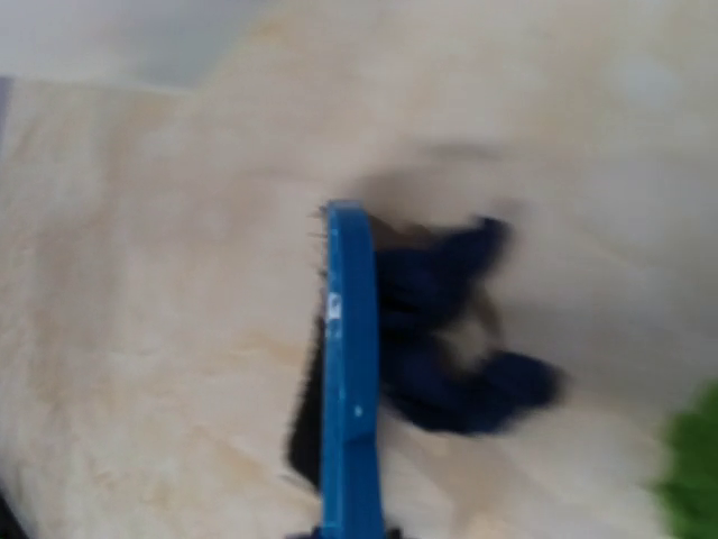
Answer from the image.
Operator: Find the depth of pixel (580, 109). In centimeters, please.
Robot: About 13.8 cm.
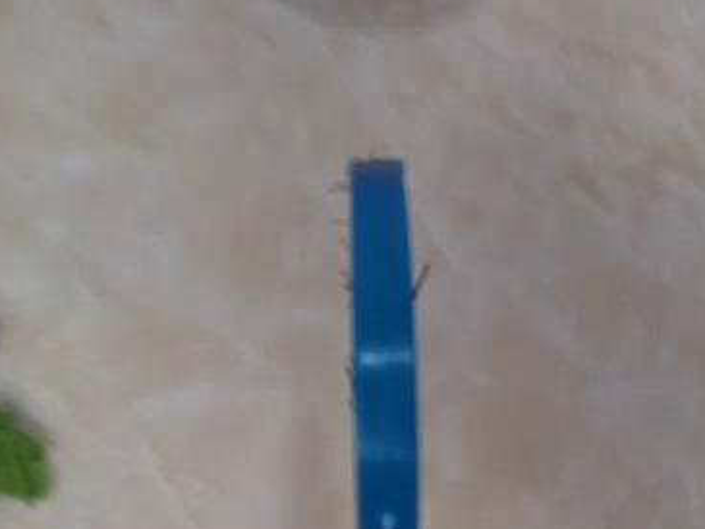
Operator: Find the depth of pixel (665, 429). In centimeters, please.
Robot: About 33.7 cm.
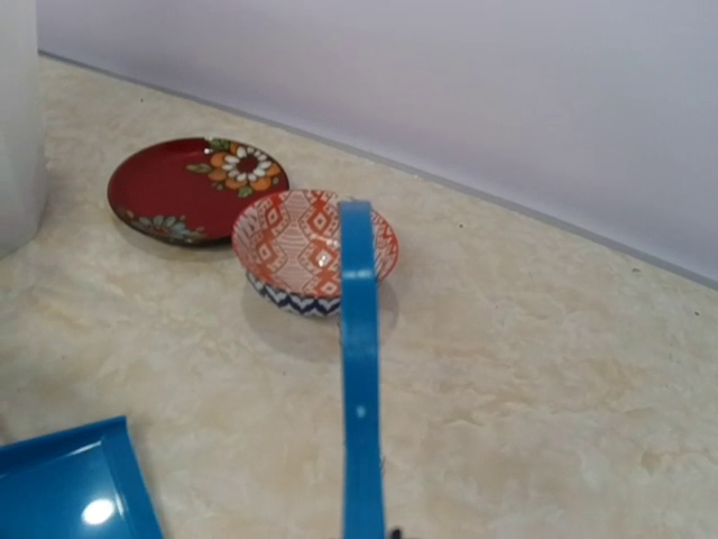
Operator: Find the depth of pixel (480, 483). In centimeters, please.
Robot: About 33.9 cm.
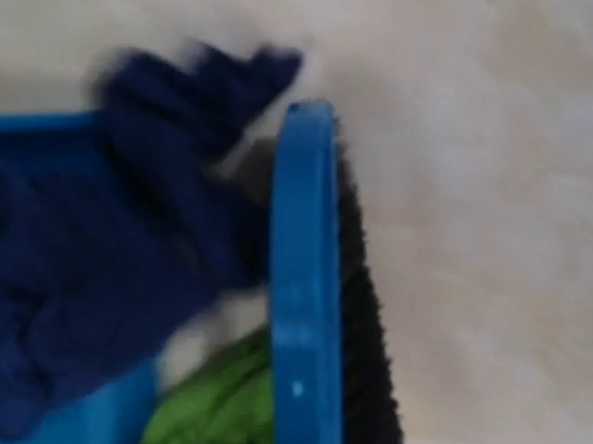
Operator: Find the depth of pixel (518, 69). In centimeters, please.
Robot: About 19.9 cm.
